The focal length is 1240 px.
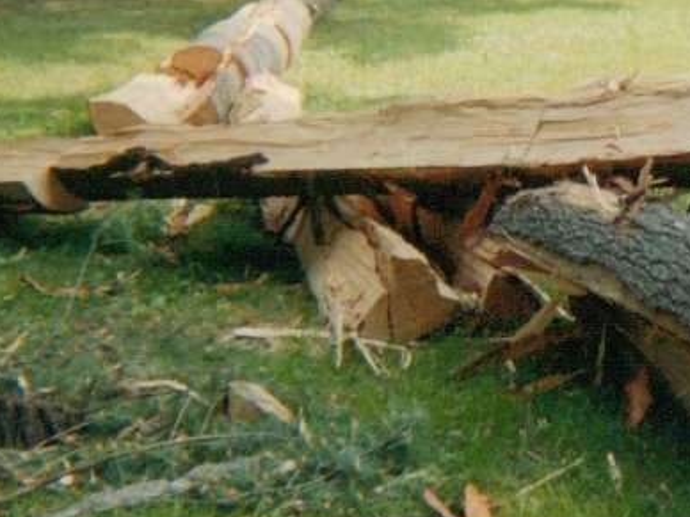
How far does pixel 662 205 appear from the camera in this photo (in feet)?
13.8

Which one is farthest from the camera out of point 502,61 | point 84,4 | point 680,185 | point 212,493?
point 84,4

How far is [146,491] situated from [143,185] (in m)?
2.33

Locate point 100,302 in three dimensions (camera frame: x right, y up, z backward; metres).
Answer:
(-1.04, -0.19, -5.35)

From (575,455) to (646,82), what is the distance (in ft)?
7.90

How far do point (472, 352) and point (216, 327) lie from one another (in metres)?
1.06

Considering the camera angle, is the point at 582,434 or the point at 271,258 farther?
the point at 271,258

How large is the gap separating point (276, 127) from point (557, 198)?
173 centimetres

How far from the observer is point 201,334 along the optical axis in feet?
16.2

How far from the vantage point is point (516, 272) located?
4789mm

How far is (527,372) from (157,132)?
7.86ft

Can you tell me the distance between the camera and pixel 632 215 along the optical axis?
4.09 m

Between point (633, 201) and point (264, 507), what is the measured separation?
1640mm

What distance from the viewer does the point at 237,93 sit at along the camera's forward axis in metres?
8.01

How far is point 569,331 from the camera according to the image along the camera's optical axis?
438 cm

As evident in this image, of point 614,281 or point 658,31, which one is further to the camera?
point 658,31

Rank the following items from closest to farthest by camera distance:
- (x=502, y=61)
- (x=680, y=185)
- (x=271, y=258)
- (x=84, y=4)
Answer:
(x=680, y=185)
(x=271, y=258)
(x=502, y=61)
(x=84, y=4)

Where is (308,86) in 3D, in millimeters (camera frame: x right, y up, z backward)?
(-276, 1319, -9447)

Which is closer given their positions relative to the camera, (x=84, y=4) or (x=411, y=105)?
(x=411, y=105)

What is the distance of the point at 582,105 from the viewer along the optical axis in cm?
519

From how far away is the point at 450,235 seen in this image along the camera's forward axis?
17.2 feet

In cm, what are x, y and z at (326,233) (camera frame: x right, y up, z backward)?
(-8, 11, -545)

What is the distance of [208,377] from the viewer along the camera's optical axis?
4.43 metres
